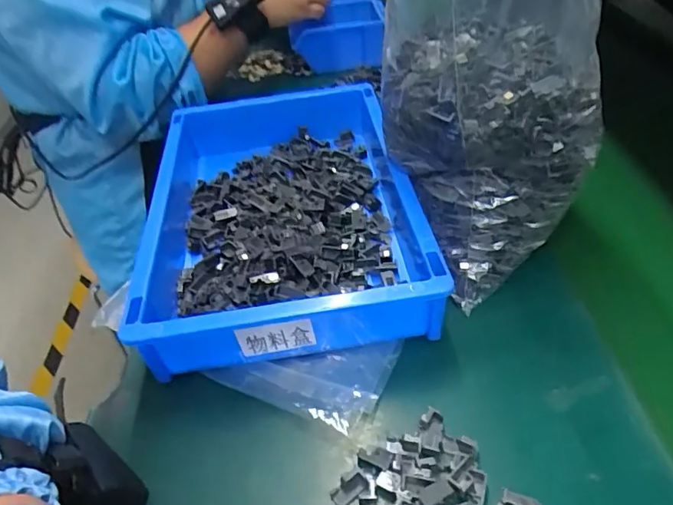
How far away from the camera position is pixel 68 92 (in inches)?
23.75

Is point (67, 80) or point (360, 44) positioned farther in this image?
point (360, 44)

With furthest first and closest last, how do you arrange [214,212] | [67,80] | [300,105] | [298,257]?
[67,80]
[300,105]
[214,212]
[298,257]

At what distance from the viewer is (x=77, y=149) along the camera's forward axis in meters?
0.74

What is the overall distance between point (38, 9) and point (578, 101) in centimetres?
54.9

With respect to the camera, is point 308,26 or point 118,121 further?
point 308,26

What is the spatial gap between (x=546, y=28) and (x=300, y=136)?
29.7 cm

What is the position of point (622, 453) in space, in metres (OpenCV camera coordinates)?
(0.167, 0.117, 0.297)

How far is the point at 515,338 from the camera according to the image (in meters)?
0.37

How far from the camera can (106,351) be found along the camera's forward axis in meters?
1.44

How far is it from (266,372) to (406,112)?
207mm

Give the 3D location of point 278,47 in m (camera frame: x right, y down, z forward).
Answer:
(-0.085, -0.299, 0.746)

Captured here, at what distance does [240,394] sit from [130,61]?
448 millimetres

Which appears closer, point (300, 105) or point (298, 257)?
point (298, 257)

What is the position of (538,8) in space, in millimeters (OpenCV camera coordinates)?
(120, -145, 302)

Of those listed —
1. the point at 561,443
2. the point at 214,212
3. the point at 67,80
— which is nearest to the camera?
the point at 561,443

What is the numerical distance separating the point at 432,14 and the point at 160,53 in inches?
13.96

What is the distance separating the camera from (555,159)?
354 mm

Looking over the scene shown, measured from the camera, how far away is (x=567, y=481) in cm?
29.0

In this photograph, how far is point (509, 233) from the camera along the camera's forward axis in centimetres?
37.8

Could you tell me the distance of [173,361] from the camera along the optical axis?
0.34 meters

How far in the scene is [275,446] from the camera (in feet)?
1.06

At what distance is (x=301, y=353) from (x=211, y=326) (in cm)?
7.4
